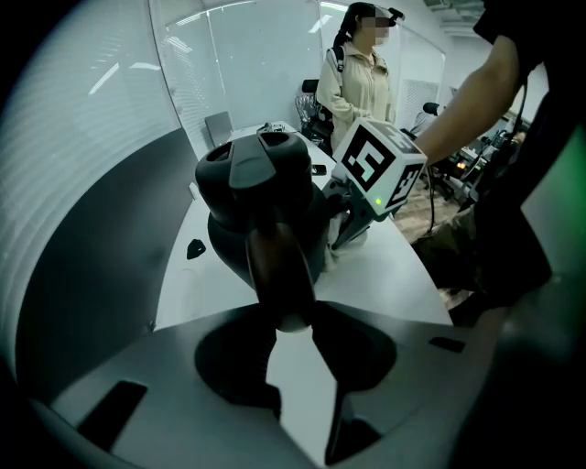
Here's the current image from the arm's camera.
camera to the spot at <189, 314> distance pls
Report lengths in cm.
21.6

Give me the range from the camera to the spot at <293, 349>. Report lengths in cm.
17.9

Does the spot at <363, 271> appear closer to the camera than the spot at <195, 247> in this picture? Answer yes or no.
Yes.

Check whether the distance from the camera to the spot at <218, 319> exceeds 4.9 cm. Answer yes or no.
Yes.

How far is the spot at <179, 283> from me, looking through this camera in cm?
25.8

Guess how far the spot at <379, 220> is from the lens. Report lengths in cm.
16.7

